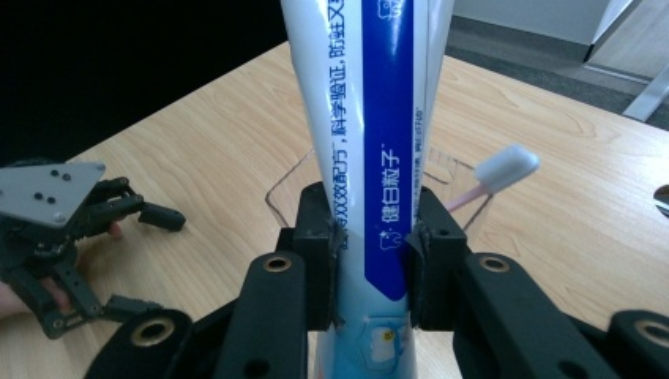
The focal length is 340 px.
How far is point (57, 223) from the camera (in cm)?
22.1
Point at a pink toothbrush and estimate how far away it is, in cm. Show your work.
Position in the image: (493, 176)
Opposite edges: (481, 163), (498, 192)
Span in pixels = √((498 - 481)² + (192 - 163)²) = 34 px
Physical span ≈ 1.7 cm
Distance = focal length × physical span / span in pixels = 340 × 1.7 / 34 = 17.0 cm
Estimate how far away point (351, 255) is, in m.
0.080
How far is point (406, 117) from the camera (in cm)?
7.2
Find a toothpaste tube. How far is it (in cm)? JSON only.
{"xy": [385, 150], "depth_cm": 7.4}
